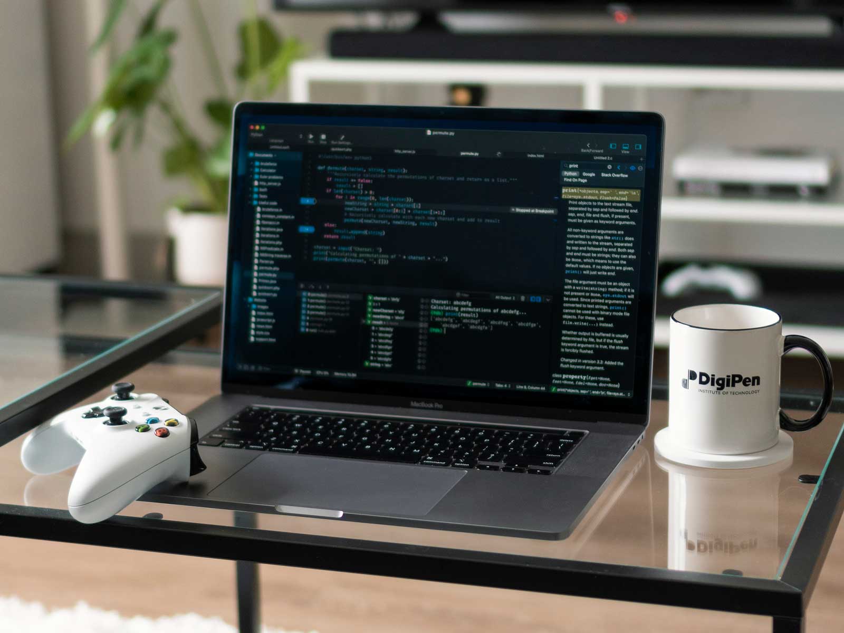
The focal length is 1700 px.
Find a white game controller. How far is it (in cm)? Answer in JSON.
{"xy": [115, 450], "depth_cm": 114.2}
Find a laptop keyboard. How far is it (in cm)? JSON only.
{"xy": [395, 440], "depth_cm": 127.0}
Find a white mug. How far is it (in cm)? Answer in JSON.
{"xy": [732, 378], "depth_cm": 120.3}
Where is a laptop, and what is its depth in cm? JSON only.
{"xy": [431, 314], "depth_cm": 133.7}
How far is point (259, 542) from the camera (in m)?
1.111
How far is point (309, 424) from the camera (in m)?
1.304
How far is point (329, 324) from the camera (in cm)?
135.7
